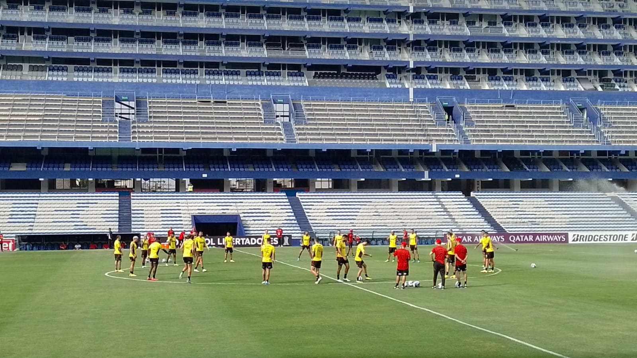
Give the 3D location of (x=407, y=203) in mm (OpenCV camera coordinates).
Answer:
(8902, 2478, 76500)

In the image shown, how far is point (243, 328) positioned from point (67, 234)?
45.8m

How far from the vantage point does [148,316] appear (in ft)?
74.6

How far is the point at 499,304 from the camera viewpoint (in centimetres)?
2492

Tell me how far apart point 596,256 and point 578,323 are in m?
31.5

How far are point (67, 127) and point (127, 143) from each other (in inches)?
266

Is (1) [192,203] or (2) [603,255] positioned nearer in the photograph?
(2) [603,255]

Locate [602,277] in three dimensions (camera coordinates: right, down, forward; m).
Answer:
(12.87, 4.47, 34.84)

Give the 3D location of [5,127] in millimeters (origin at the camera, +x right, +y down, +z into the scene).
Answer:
(-30067, -4912, 73750)

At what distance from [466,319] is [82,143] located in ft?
191

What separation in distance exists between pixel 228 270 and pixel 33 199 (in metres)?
38.0

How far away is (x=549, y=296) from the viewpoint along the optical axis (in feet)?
89.7

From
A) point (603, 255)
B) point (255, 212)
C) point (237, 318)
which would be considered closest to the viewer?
point (237, 318)

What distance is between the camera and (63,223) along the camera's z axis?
66125 millimetres

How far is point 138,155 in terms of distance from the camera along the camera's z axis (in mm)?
77938

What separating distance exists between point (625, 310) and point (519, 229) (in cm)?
5039

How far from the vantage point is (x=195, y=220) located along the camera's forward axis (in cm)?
6931

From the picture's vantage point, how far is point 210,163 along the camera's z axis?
78000 mm

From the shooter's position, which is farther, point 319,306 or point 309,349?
point 319,306

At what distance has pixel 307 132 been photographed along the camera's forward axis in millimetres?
79938

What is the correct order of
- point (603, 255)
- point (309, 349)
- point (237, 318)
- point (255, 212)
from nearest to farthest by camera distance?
point (309, 349), point (237, 318), point (603, 255), point (255, 212)

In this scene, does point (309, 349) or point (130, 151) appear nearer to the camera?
point (309, 349)

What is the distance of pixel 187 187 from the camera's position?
77.0 meters
